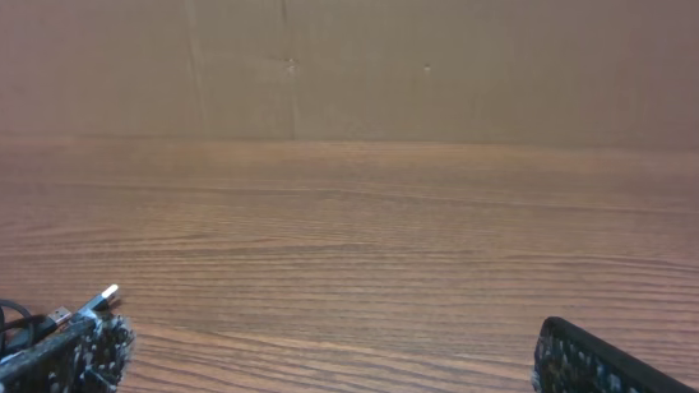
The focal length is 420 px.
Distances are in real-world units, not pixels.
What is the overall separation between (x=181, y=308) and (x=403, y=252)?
20.1cm

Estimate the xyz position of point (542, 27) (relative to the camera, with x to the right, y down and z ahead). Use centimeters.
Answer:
(24.5, -21.4, 52.2)

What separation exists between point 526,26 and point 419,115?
0.176 metres

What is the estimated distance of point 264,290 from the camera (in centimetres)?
35.3

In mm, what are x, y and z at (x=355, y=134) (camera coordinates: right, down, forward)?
(8, -94, 624)

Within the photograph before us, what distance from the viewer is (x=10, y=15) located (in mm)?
599

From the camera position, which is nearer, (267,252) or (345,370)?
(345,370)

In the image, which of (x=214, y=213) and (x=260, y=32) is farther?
(x=260, y=32)

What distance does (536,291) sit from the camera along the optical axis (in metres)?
0.344

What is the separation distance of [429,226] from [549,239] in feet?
0.373

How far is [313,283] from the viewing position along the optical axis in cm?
35.8

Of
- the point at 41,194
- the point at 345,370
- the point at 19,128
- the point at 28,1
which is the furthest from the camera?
the point at 19,128

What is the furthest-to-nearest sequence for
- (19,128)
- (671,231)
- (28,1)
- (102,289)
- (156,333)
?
(19,128) → (28,1) → (671,231) → (102,289) → (156,333)

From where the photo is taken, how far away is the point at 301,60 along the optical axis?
22.83 inches

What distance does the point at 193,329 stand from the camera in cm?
31.8

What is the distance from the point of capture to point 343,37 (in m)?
0.557

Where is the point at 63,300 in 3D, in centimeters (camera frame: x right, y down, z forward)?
(-24.5, 8.9, 34.6)

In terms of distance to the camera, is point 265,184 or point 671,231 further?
point 265,184

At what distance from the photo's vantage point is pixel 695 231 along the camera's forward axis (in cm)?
40.9

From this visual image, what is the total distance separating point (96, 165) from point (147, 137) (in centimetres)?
10.6

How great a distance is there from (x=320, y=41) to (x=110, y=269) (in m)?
0.384

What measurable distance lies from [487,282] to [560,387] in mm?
280

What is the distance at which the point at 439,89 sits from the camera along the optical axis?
0.577m
